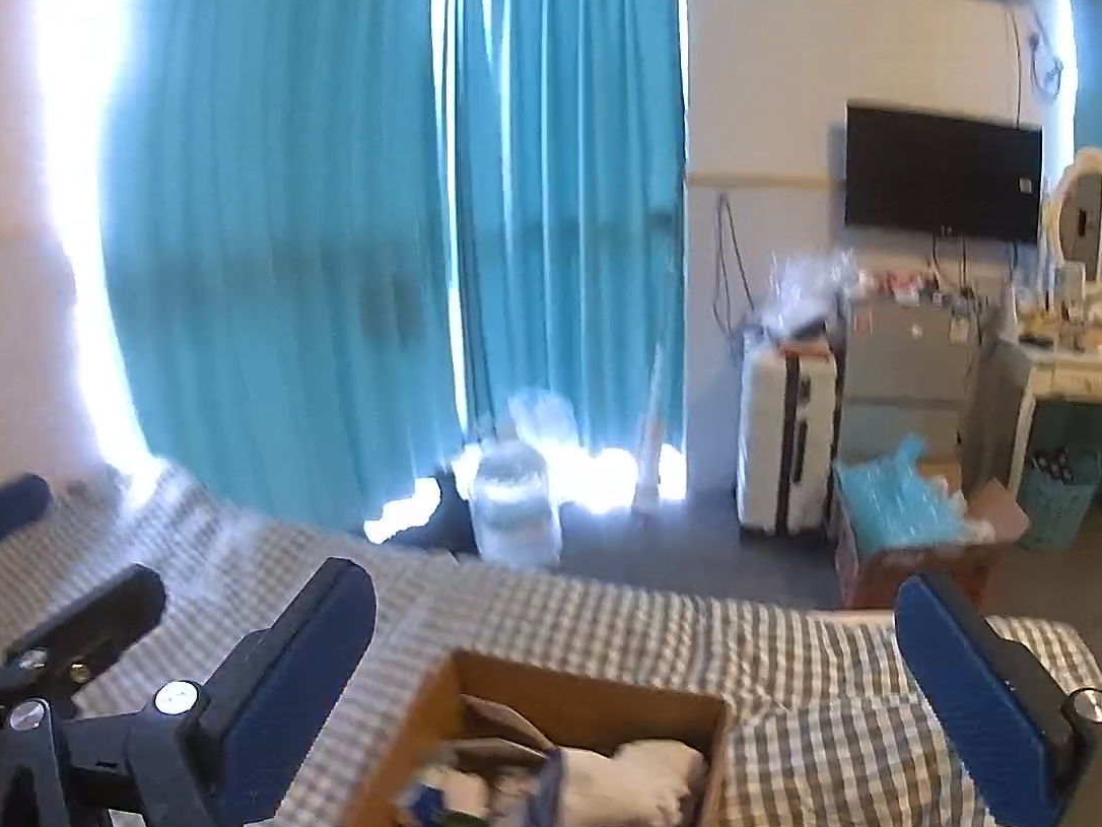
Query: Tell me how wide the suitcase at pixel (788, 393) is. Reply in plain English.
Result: Around 28.8 centimeters, I'd say.
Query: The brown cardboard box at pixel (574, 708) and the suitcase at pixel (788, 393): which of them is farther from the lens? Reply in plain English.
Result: I'd go with the suitcase.
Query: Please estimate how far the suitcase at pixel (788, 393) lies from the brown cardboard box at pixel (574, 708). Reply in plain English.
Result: It comes to 147.8 centimeters.
